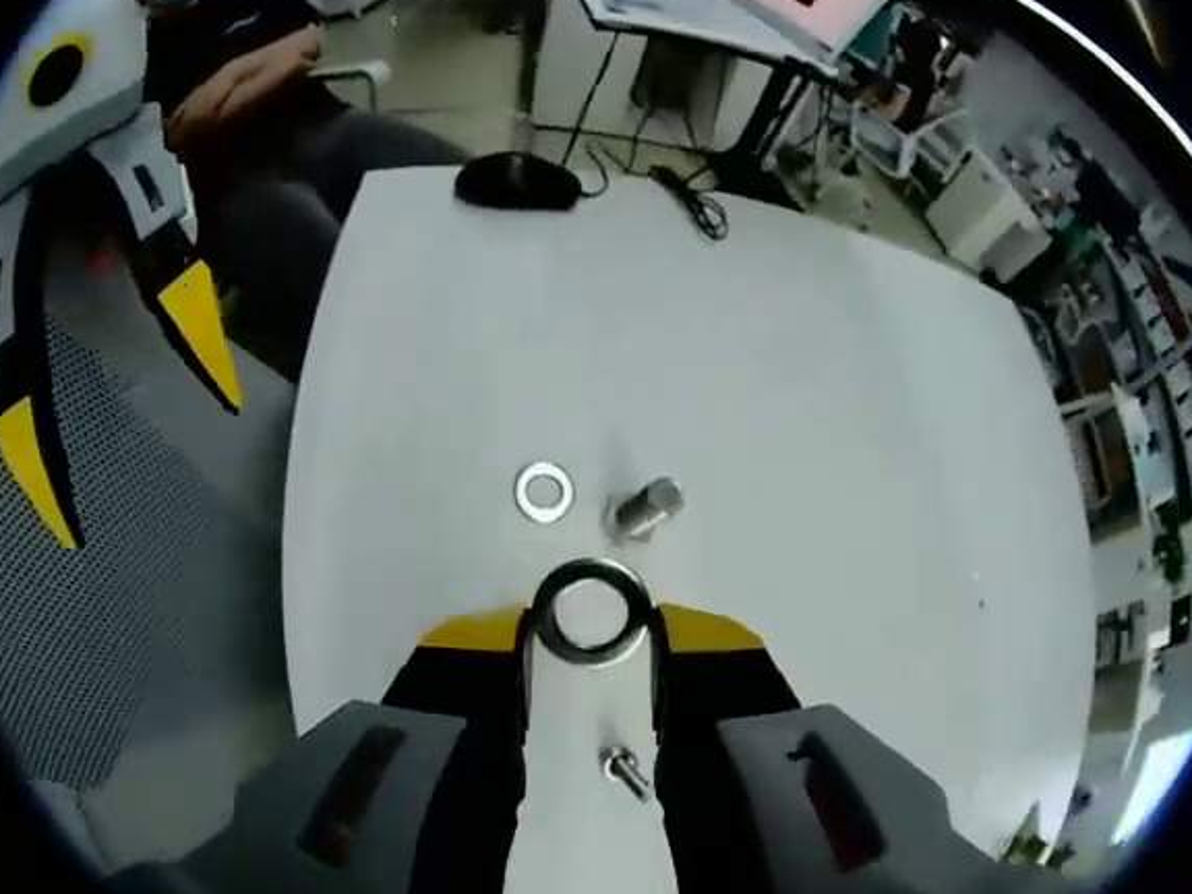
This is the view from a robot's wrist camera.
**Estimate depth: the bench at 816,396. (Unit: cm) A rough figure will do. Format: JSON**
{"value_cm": 33}

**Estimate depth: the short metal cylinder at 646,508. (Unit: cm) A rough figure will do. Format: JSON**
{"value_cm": 20}

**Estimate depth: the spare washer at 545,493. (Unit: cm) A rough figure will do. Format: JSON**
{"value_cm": 26}

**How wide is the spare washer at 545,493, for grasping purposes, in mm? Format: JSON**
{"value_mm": 37}

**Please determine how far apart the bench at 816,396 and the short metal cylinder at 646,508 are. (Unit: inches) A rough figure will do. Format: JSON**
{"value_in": 9}

